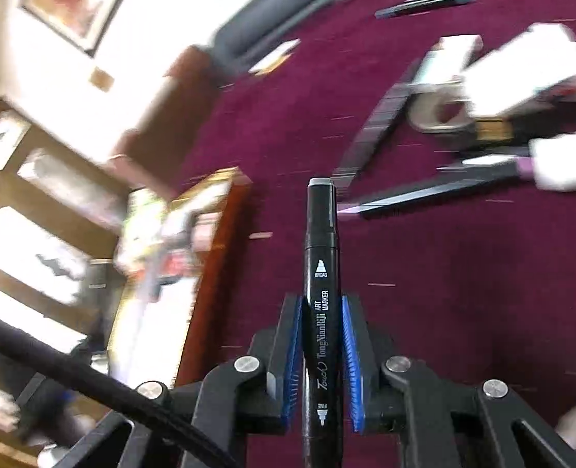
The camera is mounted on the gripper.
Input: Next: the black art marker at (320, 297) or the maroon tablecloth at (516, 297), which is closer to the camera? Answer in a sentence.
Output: Between the black art marker at (320, 297) and the maroon tablecloth at (516, 297), the one closer to the camera is the black art marker.
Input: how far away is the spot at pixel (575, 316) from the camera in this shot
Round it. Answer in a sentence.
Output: From where the picture was taken, the spot at pixel (575, 316) is about 0.11 metres away.
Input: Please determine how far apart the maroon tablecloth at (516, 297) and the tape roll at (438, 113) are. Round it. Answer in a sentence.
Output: The maroon tablecloth at (516, 297) and the tape roll at (438, 113) sit about 0.16 metres from each other.
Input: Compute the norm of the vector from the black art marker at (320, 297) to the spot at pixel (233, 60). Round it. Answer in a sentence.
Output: The actual distance between the black art marker at (320, 297) and the spot at pixel (233, 60) is close to 1.77 metres.
